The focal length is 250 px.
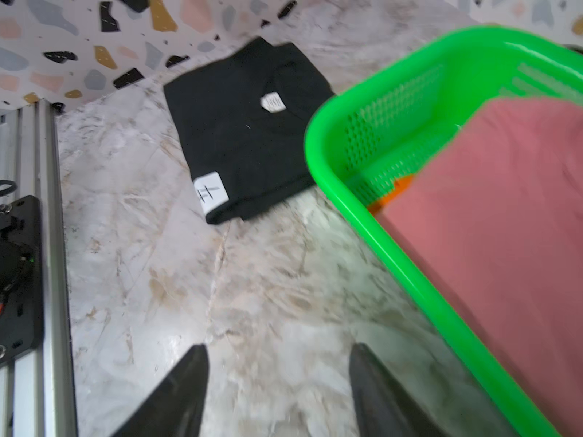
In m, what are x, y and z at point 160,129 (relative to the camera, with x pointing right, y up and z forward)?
(-0.205, 0.130, 0.371)

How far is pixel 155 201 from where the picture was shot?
31.6 cm

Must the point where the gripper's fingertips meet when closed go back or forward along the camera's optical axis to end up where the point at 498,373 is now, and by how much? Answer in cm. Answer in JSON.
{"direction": "forward", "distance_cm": 4.3}

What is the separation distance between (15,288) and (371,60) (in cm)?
56.0

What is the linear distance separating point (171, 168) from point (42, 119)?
0.282 m

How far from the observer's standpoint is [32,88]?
40.5 cm

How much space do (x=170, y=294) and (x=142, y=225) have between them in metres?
0.097

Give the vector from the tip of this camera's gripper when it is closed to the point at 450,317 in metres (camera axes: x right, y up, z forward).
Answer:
(0.098, -0.005, 0.054)

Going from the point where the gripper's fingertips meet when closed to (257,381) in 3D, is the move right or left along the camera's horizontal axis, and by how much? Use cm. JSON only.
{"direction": "left", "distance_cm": 2.8}

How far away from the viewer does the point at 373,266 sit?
0.267m

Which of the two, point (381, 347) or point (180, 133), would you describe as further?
point (180, 133)

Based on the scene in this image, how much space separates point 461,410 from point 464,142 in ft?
0.774

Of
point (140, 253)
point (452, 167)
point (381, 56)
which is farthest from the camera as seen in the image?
point (381, 56)

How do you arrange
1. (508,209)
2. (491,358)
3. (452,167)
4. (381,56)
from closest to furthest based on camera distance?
1. (491,358)
2. (508,209)
3. (452,167)
4. (381,56)

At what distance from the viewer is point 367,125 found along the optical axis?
0.267 m

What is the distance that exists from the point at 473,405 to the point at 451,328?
12.4cm

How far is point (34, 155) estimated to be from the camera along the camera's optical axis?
14.32 inches

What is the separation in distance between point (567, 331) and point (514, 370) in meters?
0.055

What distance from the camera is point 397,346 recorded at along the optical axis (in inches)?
9.25

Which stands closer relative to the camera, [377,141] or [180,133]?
[377,141]

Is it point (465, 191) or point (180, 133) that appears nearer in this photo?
point (465, 191)

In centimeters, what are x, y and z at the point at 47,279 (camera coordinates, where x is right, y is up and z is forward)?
(-29.1, -6.8, 27.6)

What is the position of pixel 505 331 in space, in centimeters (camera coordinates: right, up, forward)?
(15.8, -7.8, 18.9)

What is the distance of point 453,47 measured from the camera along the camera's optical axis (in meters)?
0.261

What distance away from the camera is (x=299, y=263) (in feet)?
0.894

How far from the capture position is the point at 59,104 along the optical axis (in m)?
0.437

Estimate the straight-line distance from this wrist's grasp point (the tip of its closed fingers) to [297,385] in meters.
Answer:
0.160
